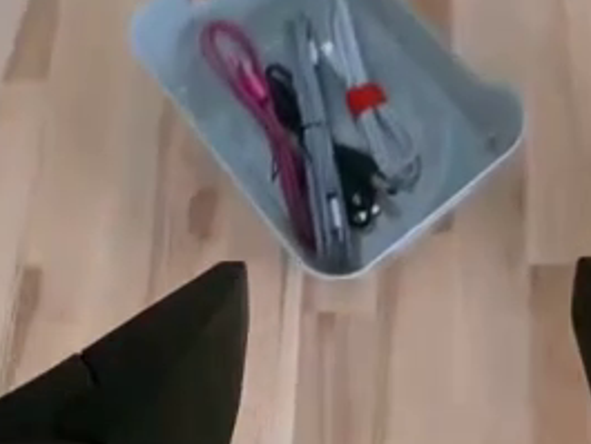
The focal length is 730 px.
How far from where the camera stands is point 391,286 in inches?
16.77

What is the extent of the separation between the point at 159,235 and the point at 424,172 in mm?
169

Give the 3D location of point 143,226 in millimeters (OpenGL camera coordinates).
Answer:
(-94, -2, -459)

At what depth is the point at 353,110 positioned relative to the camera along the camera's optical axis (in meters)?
0.437

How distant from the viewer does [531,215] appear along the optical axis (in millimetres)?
419

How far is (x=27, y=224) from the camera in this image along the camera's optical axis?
47.3 cm

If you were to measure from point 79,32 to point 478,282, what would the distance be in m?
0.314

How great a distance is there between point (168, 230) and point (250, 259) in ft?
0.185

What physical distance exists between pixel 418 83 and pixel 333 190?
3.60 inches

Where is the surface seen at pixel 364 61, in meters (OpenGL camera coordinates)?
(0.045, 0.103, -0.453)

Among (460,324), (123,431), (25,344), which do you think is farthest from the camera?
(25,344)

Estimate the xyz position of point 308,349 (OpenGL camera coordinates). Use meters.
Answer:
(0.009, -0.073, -0.427)

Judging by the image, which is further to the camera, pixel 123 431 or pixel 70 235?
pixel 70 235

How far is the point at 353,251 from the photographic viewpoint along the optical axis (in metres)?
0.431

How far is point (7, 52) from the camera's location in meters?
0.502

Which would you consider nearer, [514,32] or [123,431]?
[123,431]

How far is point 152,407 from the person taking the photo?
69mm

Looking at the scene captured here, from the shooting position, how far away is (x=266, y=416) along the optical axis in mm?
423

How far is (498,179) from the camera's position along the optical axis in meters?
0.427

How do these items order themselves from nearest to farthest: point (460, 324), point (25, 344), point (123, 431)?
point (123, 431) → point (460, 324) → point (25, 344)

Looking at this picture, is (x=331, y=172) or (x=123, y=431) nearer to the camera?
(x=123, y=431)

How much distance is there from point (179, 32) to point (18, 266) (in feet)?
0.588

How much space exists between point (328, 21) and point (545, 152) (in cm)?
15.7
